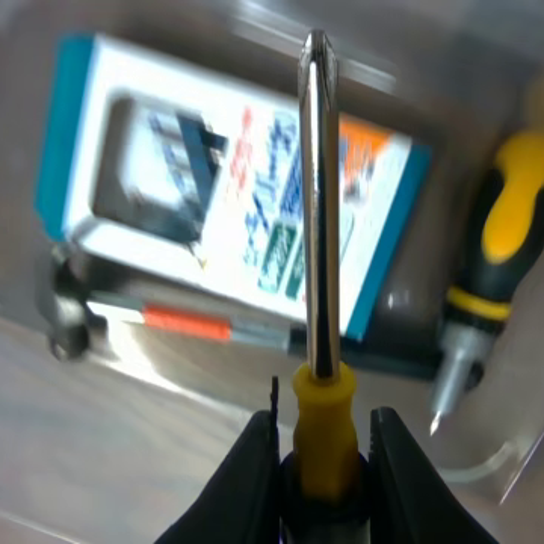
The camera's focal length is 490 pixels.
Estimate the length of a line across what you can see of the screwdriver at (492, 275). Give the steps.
Real size ≈ 12.0 cm
Edge pixels: (445, 416), (541, 130)
Size in pixels = √((541 − 445)² + (416 − 130)²) = 302 px
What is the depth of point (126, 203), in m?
0.19
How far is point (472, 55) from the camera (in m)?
0.19
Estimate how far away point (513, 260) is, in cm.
17.8
